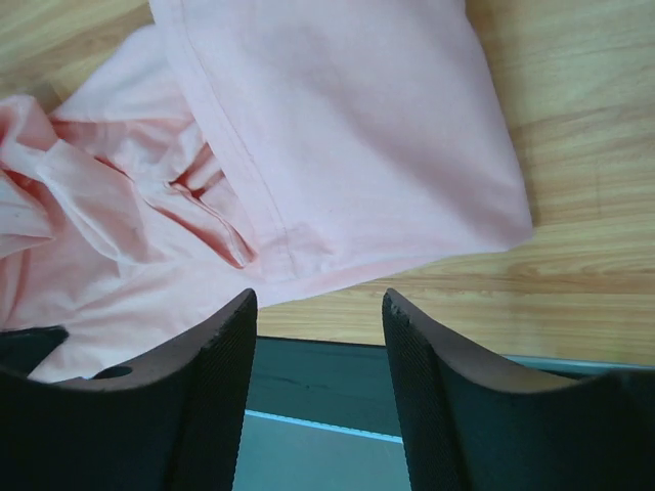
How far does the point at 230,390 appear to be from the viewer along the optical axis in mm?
105

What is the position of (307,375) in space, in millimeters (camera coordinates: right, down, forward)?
(-15, 126, 379)

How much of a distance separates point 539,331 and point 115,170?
0.334m

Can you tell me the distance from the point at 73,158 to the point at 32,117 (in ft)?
0.136

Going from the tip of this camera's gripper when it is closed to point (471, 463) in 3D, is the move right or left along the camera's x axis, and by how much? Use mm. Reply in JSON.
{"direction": "right", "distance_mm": 26}

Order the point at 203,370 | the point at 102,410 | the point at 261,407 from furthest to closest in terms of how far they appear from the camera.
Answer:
the point at 261,407 → the point at 203,370 → the point at 102,410

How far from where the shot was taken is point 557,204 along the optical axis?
209 mm

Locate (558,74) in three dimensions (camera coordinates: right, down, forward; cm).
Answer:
(10.6, -7.7, 17.7)

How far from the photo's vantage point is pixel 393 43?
0.627ft

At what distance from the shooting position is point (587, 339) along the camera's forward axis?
9.80 inches

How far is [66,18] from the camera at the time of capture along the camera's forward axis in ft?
0.837

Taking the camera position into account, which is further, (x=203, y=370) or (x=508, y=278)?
(x=508, y=278)

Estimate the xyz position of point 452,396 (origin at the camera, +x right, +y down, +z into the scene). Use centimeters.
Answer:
(2.3, 2.8, 7.1)

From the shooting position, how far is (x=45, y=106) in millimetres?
308

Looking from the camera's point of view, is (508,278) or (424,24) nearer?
(424,24)

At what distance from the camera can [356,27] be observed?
0.192m

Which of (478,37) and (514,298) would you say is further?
(514,298)

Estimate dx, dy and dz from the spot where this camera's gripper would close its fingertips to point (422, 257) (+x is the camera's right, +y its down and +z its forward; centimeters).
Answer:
(6.4, -1.2, 10.1)

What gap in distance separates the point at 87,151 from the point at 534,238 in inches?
12.90

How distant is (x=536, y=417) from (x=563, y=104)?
0.596ft

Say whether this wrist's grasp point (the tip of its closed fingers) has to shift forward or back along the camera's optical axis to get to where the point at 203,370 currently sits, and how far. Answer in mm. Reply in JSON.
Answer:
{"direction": "back", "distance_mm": 68}

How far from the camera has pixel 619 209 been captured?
0.654 ft

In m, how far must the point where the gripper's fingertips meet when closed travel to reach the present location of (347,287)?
0.151

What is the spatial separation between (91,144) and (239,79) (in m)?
0.162

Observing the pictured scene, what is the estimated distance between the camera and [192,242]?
0.322 m

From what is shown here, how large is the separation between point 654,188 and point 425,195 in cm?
10.8

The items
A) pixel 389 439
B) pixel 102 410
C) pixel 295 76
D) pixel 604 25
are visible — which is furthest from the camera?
pixel 389 439
